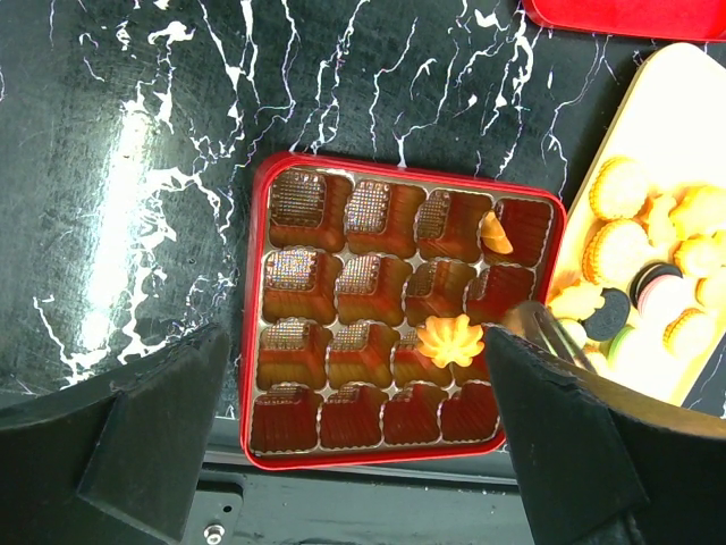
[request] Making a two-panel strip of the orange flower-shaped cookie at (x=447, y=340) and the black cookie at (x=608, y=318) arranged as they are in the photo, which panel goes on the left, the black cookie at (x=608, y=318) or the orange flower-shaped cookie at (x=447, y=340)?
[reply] the orange flower-shaped cookie
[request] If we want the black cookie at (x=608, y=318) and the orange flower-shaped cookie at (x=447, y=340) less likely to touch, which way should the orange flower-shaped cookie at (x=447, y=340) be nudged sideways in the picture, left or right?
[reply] left
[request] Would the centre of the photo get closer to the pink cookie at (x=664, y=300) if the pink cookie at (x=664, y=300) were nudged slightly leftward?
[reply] yes
